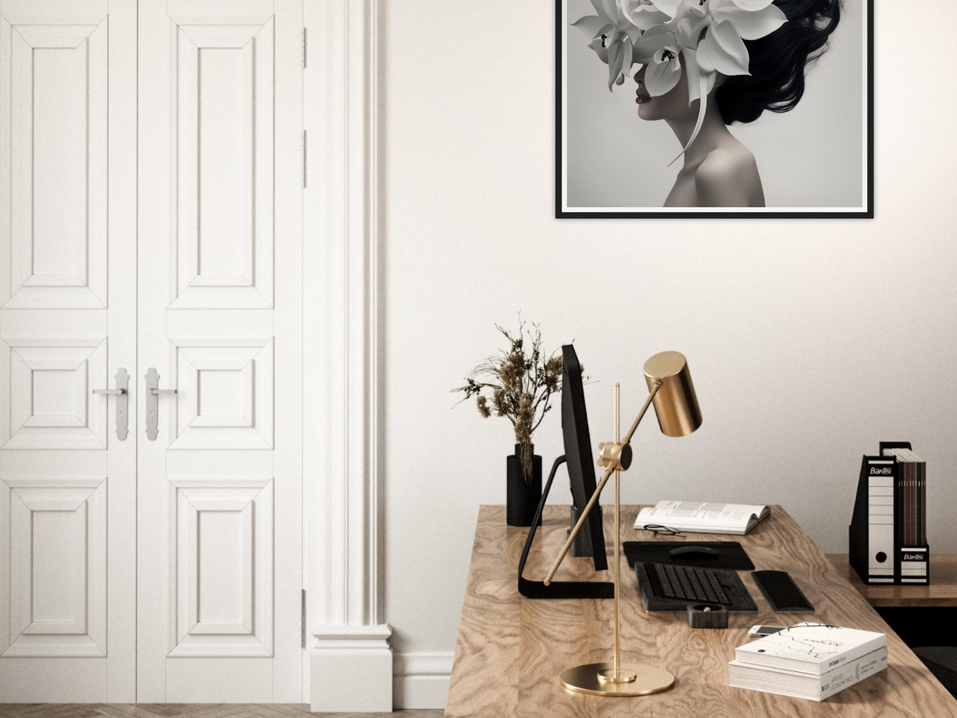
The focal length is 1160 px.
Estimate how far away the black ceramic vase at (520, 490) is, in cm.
314.3
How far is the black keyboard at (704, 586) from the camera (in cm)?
243.9
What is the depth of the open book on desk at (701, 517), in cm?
308.6
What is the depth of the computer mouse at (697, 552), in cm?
276.4
